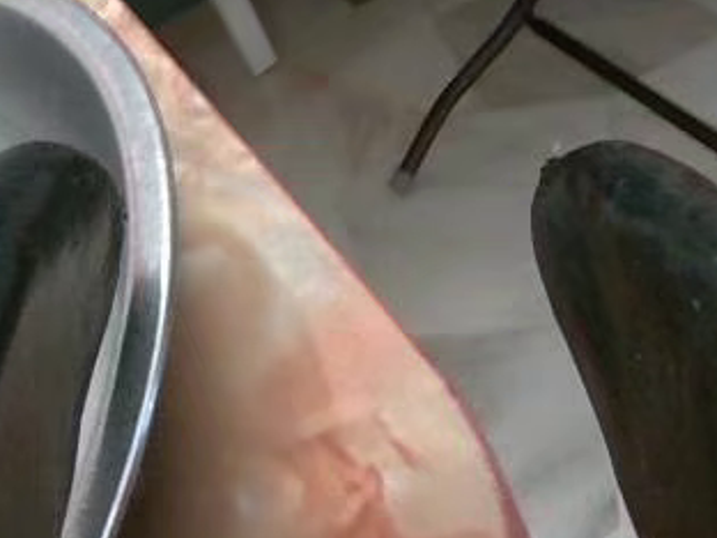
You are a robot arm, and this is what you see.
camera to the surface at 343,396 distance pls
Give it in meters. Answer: 0.127 meters from the camera.
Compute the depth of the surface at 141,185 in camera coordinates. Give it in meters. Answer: Roughly 0.115 meters from the viewpoint.
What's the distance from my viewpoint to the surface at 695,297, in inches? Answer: Depth: 2.7 inches.
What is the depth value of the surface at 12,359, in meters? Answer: About 0.063 meters from the camera.
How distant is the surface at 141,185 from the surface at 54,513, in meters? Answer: Roughly 0.052 meters in a straight line.
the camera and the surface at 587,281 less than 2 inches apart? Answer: nope
